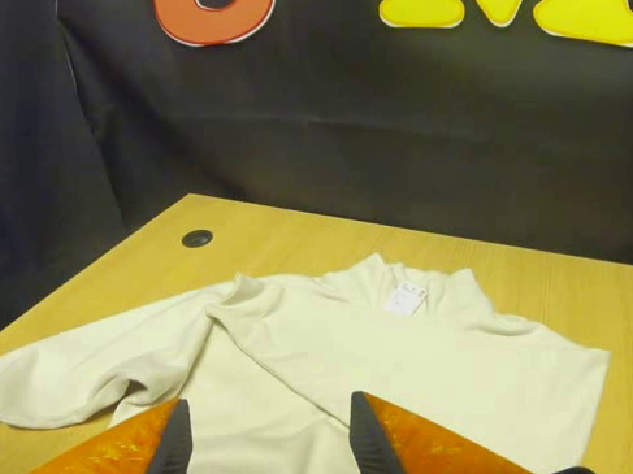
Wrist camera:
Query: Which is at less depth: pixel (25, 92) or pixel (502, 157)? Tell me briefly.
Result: Checking pixel (25, 92) against pixel (502, 157), the one with less depth is pixel (502, 157).
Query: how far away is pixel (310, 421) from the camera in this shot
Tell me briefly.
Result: The z-distance from the camera to pixel (310, 421) is 368 millimetres.
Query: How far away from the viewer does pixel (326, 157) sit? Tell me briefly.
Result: Pixel (326, 157) has a depth from the camera of 695 millimetres.
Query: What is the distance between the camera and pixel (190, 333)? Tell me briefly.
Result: Pixel (190, 333) sits 490 millimetres from the camera.
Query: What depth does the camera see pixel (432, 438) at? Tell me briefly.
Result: Measured from the camera, pixel (432, 438) is 114 millimetres away.
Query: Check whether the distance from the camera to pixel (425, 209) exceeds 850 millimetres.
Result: No
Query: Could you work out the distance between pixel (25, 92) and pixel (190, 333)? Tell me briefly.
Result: Taking depth into account, pixel (25, 92) and pixel (190, 333) are 784 millimetres apart.
